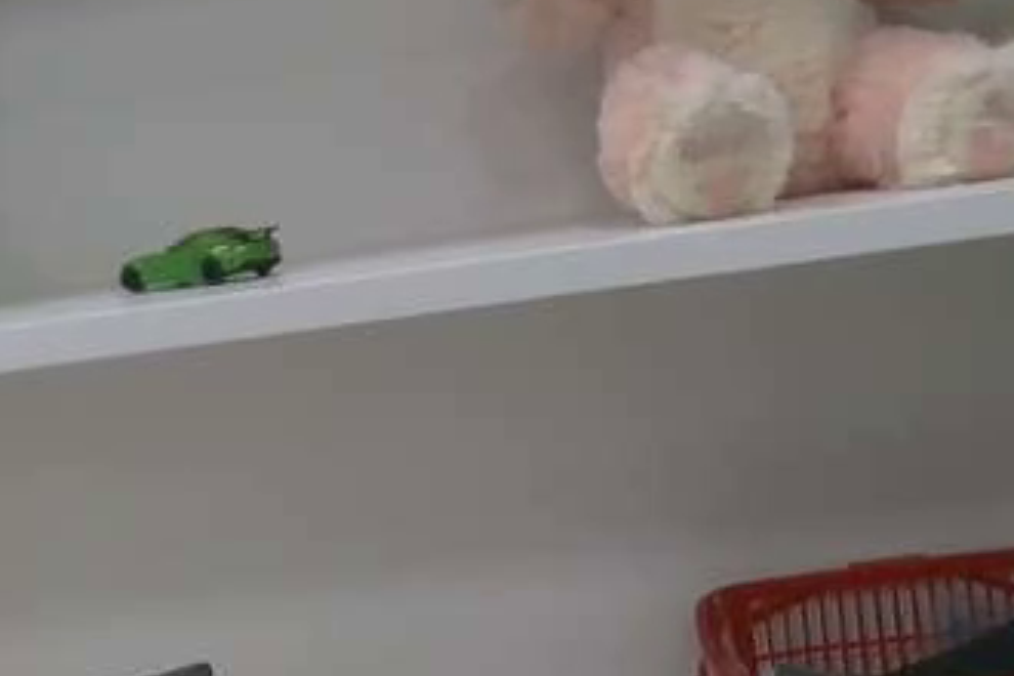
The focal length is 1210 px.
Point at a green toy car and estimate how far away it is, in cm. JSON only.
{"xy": [207, 256], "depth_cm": 54.3}
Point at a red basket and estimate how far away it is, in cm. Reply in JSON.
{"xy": [864, 622], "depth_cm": 72.7}
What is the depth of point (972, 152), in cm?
49.1
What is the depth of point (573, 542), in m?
0.736
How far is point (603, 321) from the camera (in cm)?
70.9
